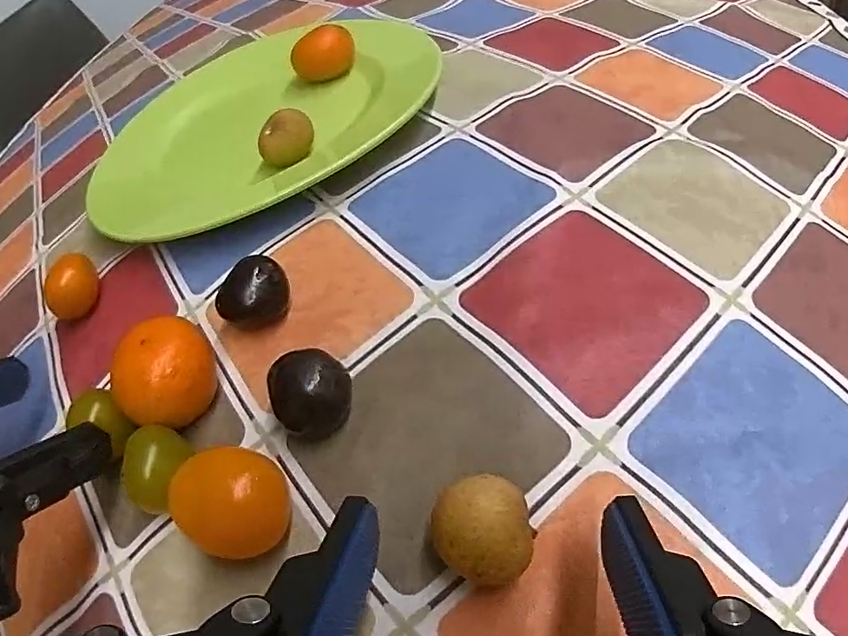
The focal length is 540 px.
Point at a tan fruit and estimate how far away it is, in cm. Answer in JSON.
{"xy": [479, 523], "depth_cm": 12.2}
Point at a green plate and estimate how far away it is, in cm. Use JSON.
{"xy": [185, 170], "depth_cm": 25.3}
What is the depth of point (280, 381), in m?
0.152
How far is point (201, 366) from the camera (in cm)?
15.6
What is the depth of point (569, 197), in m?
0.212
